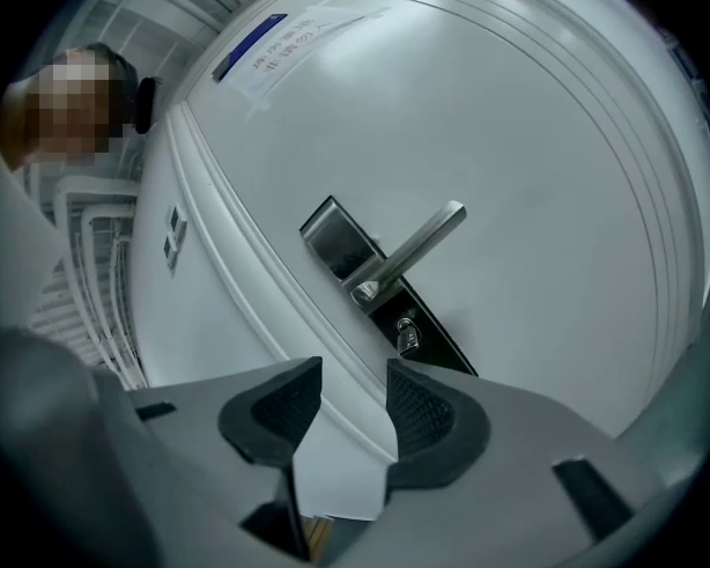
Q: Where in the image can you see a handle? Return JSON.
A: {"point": [422, 251]}
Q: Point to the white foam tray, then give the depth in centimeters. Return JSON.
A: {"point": null, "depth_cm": null}
